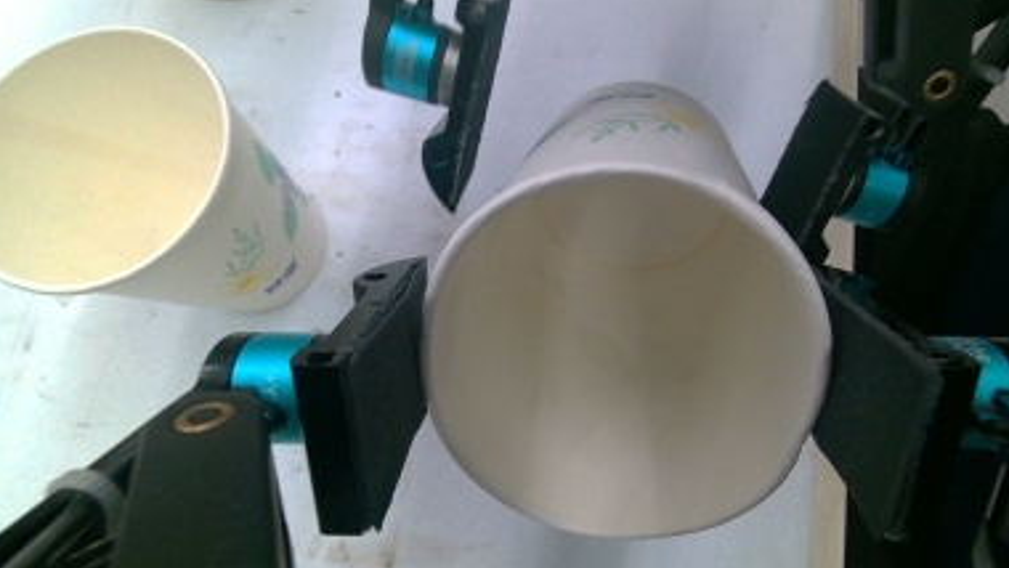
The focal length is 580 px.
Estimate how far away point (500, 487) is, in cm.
9.2
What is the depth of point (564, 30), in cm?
23.9
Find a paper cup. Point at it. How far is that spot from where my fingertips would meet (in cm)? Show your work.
Where the fingertips would meet: at (604, 329), depth ≈ 11.4 cm
Paper cup: at (150, 205), depth ≈ 19.6 cm
Ahead = object depth - fingertip depth = 19.6 - 11.4 = 8.2 cm
Right of the fingertips ≈ -14.8 cm
Down from the fingertips ≈ -3.7 cm
Straight-line distance = sqrt(ahead^2 + right^2 + down^2) = sqrt(8.2^2 + (-14.8)^2 + (-3.7)^2) = 17.3 cm
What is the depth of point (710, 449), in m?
0.097
